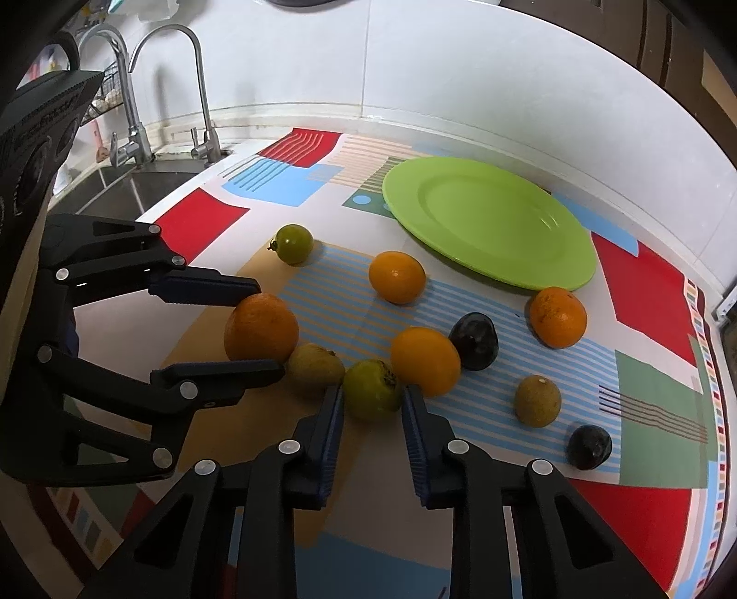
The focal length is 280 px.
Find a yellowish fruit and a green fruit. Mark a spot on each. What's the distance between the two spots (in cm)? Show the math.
Yellowish fruit: at (316, 369), depth ≈ 12.5 cm
Green fruit: at (372, 390), depth ≈ 11.8 cm
Offset in the image plane ≈ 2.6 cm
Depth offset = 12.5 − 11.8 = 0.7 cm
Distance = √(offset in the image plane² + depth offset²) = √(2.6² + 0.7²) = 2.7 cm
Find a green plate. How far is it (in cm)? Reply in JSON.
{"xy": [488, 221], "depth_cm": 24.2}
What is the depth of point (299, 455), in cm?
7.2
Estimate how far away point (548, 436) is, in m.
0.13
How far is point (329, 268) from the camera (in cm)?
19.4
